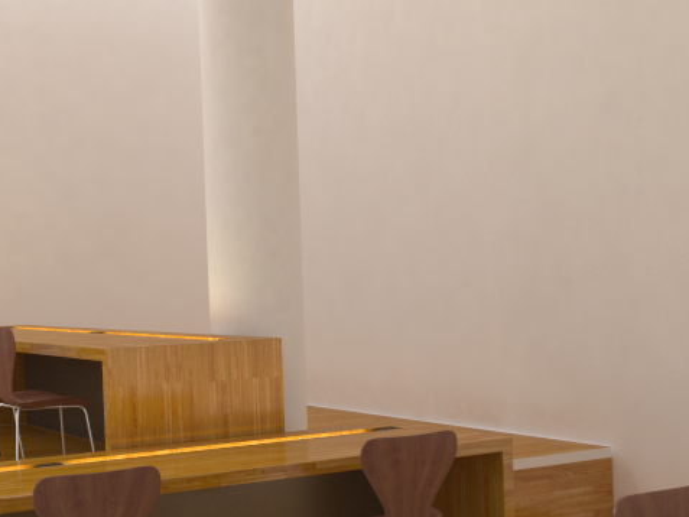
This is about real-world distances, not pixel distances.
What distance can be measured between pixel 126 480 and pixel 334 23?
16.2 feet

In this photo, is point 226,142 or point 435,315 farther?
point 435,315

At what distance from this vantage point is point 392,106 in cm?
756

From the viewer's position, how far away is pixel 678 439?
575cm

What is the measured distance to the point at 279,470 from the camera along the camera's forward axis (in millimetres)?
4237

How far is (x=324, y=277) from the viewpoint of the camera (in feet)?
27.0

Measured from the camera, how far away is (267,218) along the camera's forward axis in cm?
562

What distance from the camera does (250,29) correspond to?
18.5ft

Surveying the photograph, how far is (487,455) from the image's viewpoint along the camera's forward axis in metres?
4.83

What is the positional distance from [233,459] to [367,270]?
352cm

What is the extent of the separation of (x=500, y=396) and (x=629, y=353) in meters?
0.97

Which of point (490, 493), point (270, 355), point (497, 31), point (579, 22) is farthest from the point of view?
point (497, 31)

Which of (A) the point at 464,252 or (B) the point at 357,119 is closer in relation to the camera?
(A) the point at 464,252

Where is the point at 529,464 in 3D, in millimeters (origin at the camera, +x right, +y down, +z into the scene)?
(835, 933, 5812)

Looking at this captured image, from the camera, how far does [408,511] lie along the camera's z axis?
13.9 ft

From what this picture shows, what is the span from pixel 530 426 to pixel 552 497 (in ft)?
2.41

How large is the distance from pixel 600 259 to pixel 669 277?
0.44 m

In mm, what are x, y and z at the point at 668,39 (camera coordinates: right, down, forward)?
(1420, -959, 5778)

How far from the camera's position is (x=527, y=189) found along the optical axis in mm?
6571

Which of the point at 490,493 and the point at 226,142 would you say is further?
the point at 226,142

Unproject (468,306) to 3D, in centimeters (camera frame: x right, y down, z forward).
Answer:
(67, 26, 699)

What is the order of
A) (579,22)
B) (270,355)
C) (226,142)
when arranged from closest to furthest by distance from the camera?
(270,355), (226,142), (579,22)

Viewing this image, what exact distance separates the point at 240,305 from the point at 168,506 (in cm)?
112
